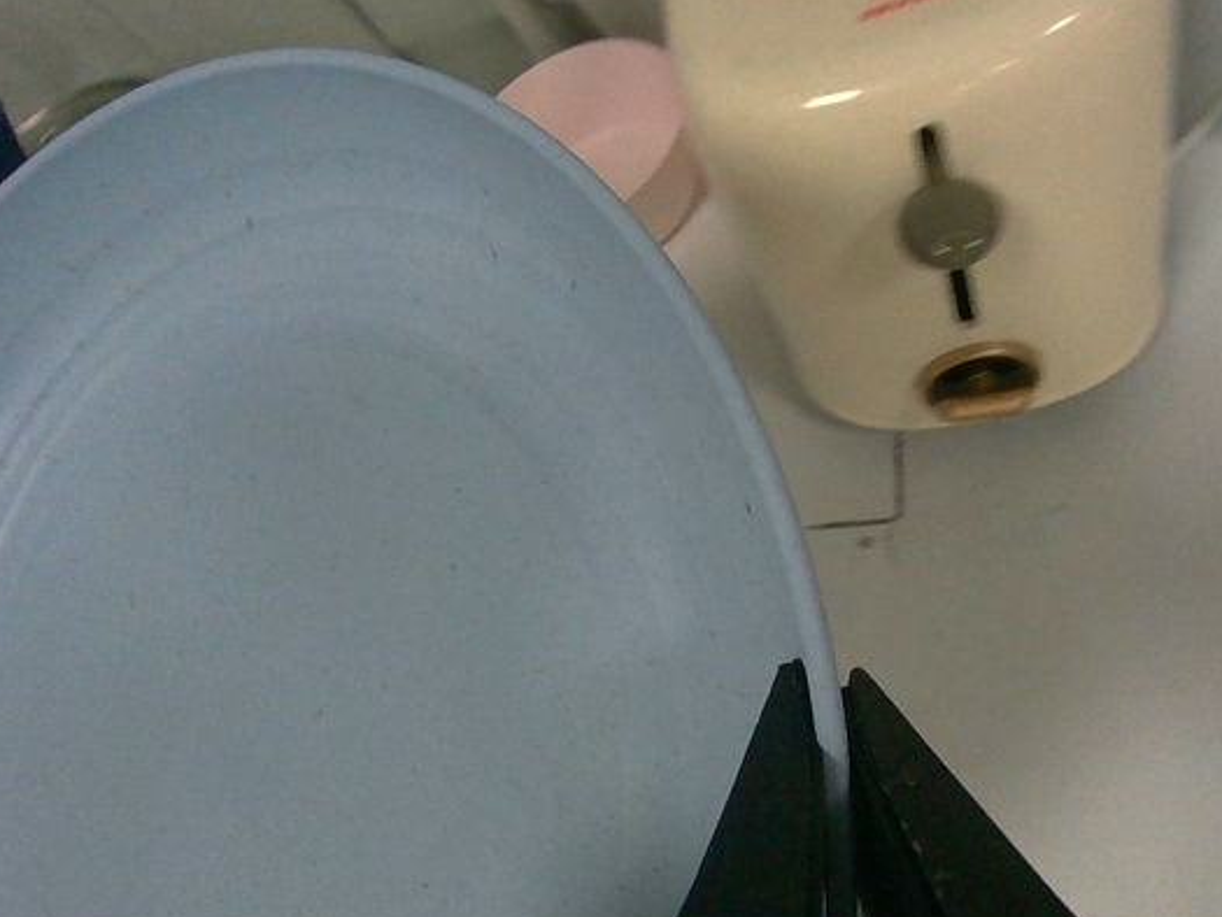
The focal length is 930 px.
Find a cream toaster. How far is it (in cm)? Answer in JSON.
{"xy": [953, 166], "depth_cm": 22.1}
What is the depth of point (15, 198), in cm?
16.1
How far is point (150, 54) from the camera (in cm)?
48.1
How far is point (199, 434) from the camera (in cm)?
16.4
